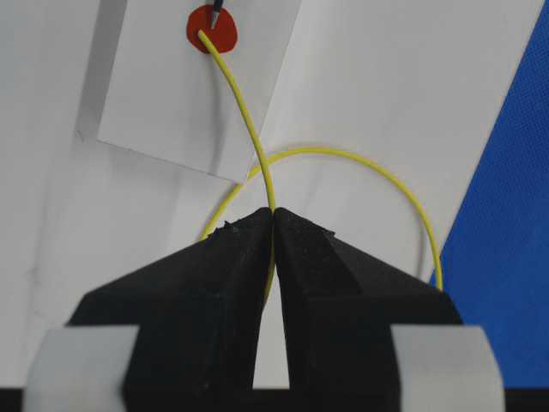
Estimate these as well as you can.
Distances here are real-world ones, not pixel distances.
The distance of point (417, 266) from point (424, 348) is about 170 mm.
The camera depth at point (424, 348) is 67 mm.
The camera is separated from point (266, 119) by 208 mm.
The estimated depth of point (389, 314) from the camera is 73 mm.
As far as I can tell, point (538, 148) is 224 mm from the camera.
